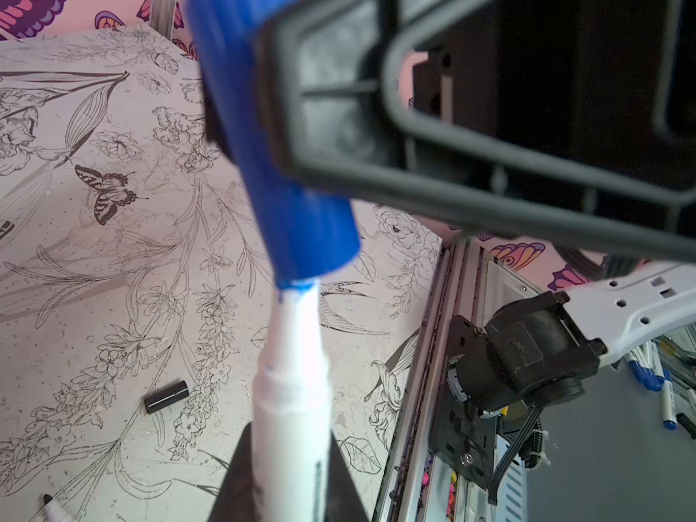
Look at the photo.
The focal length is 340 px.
Input: What depth does the camera see the spot at pixel (383,328) at?
Output: 45.6 centimeters.
Input: For this image, determine the depth of the spot at pixel (689,318).
Output: 33.9 centimeters.
Input: I want to know how far the spot at pixel (163,290) is from the camera.
Output: 32.6 centimeters.
Input: So how far away from us is the spot at pixel (61,356) in this picture?
Output: 24.7 centimeters.
